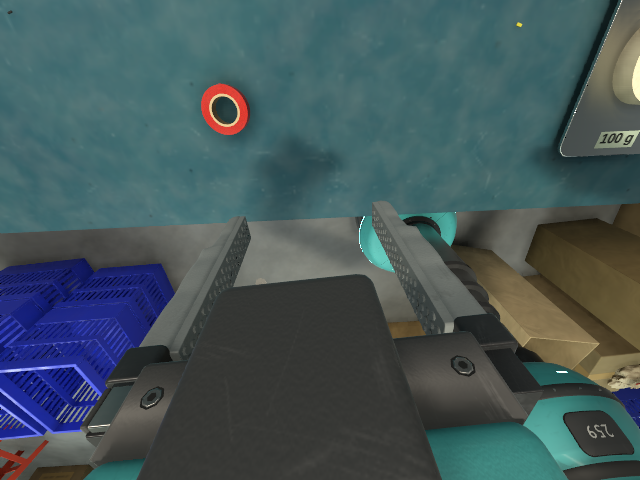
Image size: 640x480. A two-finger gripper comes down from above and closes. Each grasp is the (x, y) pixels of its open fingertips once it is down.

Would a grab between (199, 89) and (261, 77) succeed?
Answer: No

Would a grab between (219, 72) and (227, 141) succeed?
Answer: Yes

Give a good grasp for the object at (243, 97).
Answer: [[216, 75], [238, 140]]

